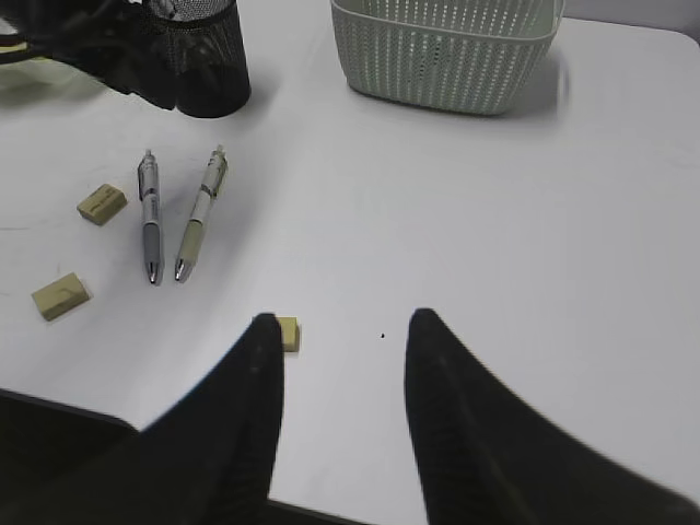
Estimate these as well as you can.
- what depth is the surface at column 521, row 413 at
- 7.9 centimetres
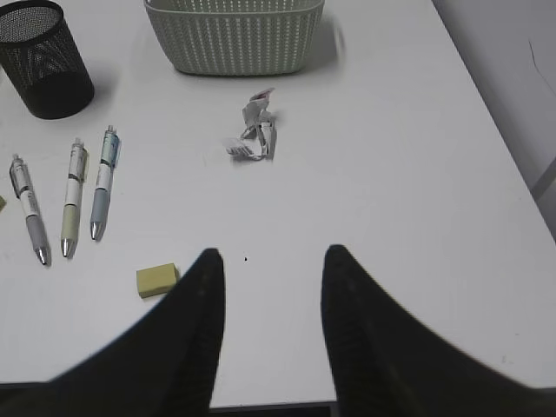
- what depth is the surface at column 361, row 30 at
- 58.8 centimetres
